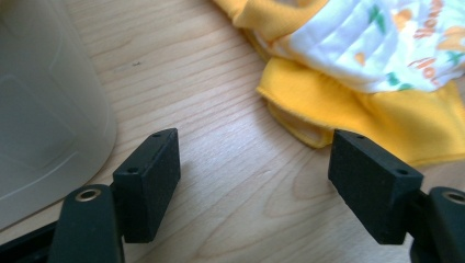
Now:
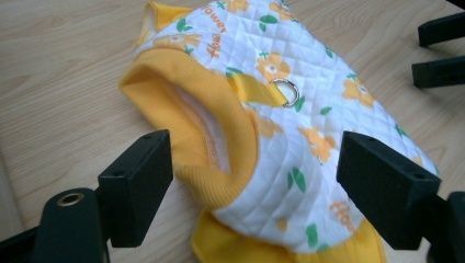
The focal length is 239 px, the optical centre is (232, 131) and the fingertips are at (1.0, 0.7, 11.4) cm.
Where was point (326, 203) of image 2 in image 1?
[404, 60]
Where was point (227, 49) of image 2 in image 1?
out of view
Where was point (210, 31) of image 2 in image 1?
out of view
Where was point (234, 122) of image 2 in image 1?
out of view
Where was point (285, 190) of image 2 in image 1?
[365, 25]
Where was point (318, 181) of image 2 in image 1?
[395, 38]
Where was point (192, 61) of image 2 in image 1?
out of view
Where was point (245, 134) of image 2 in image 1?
out of view
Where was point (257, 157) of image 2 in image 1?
out of view
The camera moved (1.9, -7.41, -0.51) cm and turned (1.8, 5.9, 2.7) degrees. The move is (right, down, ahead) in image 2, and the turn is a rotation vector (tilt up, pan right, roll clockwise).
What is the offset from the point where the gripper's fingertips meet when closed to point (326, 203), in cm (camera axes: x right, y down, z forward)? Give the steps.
Match in image 1: (404, 60)
Lens distortion: small
Corrected for the turn = (404, 60) rotated by (-1.8, -5.9, -2.7) degrees = (365, 65)
Shift in y = 65 - 203 = -138 px
Pixels from centre = 65 - 131 = -66 px
Depth = (focal length * move down - pixels from centre * move ahead) / shift = (239 * (-7.41) - (-66) * (-0.51)) / (-138) = (-1770.99 - 33.66) / (-138) = -1804.65 / (-138) = 13.1 cm
Right of the camera = (x - centre x) * depth / focal length = (326 - 232) * 13.1 / 239 = 5.2 cm
Down from the camera = (y - centre y) * depth / focal length = (203 - 131) * 13.1 / 239 = 3.9 cm
From the fingertips = (right, down, depth) - fingertips = (5.2, 3.9, 13.1) - (1.0, 0.7, 11.4) = (4.2, 3.2, 1.7) cm
If I closed now, would that point be between the fingertips? no
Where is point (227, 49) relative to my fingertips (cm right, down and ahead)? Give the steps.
Match in image 1: out of view, so can't triangulate
Depth by eye ≈ 16.7 cm
Right of the camera = (x - centre x) * depth / focal length = (227 - 232) * 16.7 / 239 = -0.3 cm
Down from the camera = (y - centre y) * depth / focal length = (49 - 131) * 16.7 / 239 = -5.7 cm
From the fingertips = (right, down, depth) - fingertips = (-0.3, -5.7, 16.7) - (1.0, 0.7, 11.4) = (-1.3, -6.4, 5.3) cm
If I closed now, would that point be between the fingertips? no
